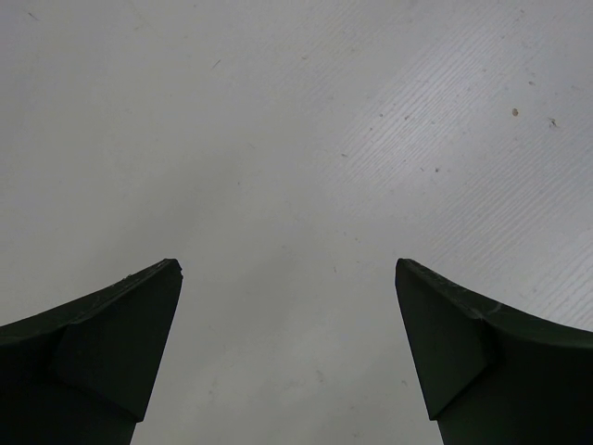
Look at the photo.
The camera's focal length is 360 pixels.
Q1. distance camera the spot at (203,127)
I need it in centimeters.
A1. Approximately 32.7 centimeters.

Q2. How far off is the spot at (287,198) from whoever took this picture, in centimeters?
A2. Approximately 30.5 centimeters.

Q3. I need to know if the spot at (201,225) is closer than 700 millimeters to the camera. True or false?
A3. True.

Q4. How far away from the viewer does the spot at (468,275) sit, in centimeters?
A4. Approximately 27.0 centimeters.

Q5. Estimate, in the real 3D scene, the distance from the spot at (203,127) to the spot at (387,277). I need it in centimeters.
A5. Approximately 20.7 centimeters.

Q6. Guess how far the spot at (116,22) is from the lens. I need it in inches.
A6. Approximately 14.0 inches.

